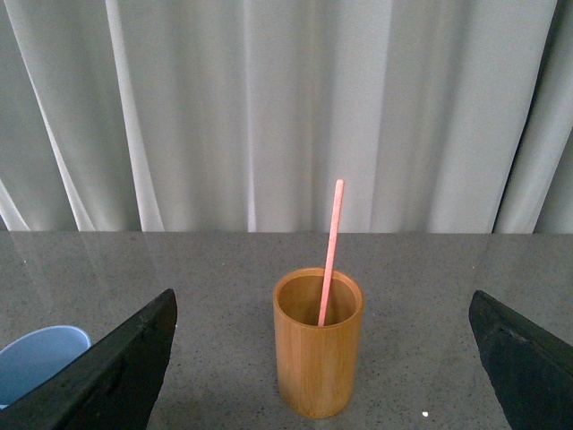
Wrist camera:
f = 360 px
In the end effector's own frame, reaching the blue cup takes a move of 23.1 centimetres left, 19.1 centimetres down and 13.1 centimetres forward.
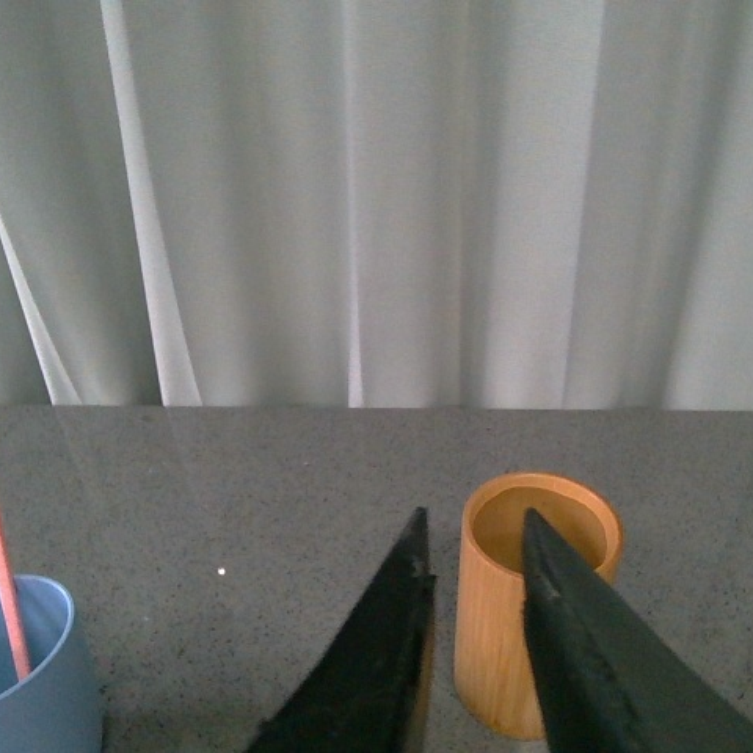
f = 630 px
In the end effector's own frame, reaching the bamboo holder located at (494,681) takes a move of 3.6 centimetres right, 23.0 centimetres down and 13.0 centimetres forward.
